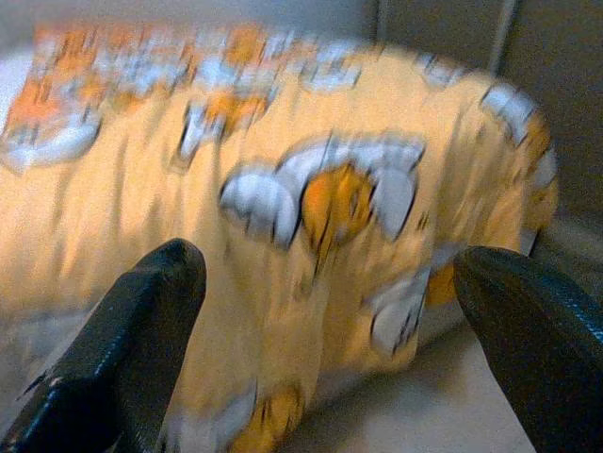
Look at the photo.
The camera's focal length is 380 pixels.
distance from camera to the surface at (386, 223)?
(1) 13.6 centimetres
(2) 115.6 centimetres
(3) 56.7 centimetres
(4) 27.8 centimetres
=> 3
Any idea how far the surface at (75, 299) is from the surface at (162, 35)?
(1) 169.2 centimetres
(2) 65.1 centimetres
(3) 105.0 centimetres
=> 2
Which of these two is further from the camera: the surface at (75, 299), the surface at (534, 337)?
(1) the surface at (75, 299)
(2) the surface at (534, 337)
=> 1
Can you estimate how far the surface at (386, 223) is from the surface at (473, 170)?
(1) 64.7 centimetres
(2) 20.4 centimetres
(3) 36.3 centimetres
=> 2
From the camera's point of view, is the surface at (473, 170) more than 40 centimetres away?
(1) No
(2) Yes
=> 2
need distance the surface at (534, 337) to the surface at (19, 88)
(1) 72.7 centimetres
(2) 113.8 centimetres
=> 1
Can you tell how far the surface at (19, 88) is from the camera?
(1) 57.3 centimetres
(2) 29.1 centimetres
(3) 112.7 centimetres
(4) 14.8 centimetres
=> 1
